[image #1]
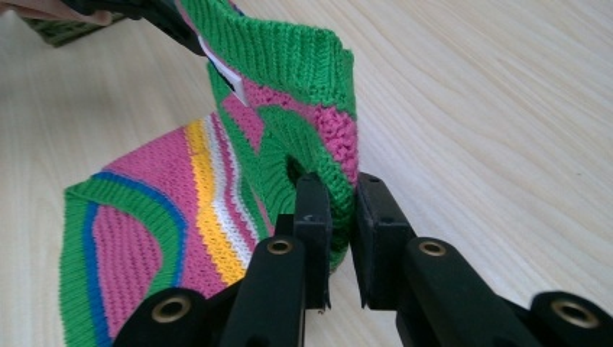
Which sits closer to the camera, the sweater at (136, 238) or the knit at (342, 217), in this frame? The knit.
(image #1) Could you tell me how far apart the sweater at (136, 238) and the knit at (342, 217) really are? About 6.6 inches.
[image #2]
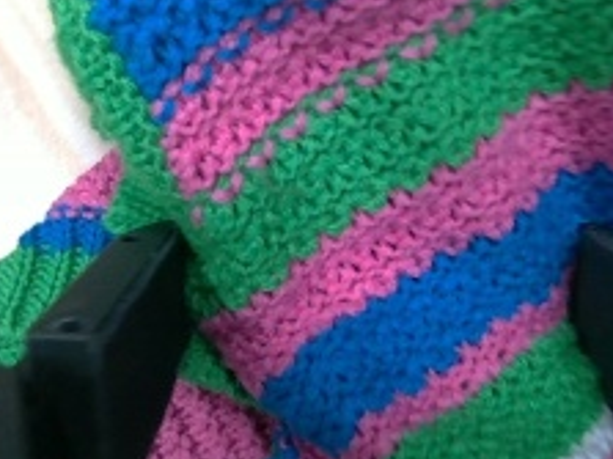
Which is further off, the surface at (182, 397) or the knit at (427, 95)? The surface at (182, 397).
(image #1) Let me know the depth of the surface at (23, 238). About 8.6 inches.
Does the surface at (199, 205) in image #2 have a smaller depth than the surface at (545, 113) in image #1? Yes.
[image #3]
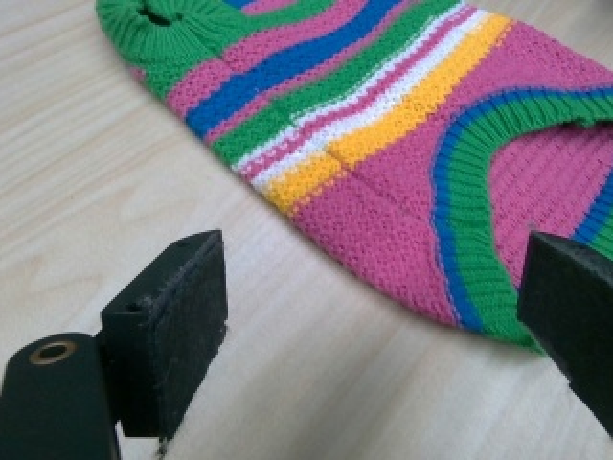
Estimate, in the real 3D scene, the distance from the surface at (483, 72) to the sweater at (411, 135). About 2.0 inches.
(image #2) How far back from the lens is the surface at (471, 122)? About 2.9 inches.
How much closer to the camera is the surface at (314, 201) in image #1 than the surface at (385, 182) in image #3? 3.0 inches.
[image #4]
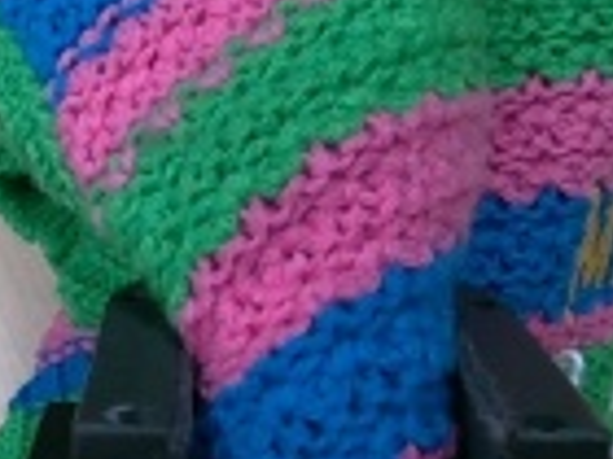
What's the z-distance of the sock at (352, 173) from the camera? About 3.3 inches.
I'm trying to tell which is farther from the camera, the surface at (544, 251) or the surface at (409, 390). The surface at (544, 251).
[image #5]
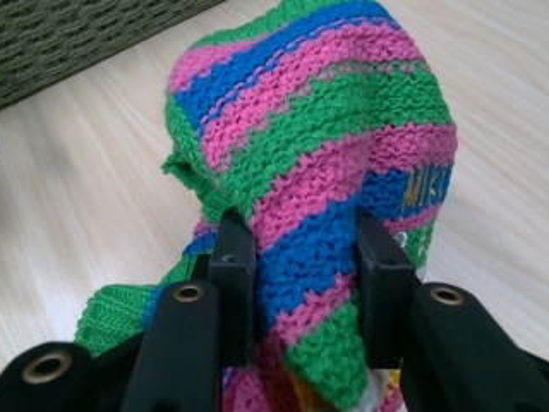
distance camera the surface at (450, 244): About 9.2 inches.
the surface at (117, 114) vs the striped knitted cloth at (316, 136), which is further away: The surface at (117, 114).
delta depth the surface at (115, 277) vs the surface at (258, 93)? About 6.0 inches.
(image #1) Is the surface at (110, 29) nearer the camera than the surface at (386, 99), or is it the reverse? The surface at (386, 99).
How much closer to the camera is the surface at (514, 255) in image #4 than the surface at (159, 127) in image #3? 3.0 inches.
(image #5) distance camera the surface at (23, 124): About 12.2 inches.
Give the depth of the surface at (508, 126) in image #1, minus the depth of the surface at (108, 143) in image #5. -3.0 inches.
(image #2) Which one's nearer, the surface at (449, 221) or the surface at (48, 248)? The surface at (449, 221).
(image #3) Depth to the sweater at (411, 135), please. About 6.8 inches.
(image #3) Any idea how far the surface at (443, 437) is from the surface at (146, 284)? About 4.0 inches.
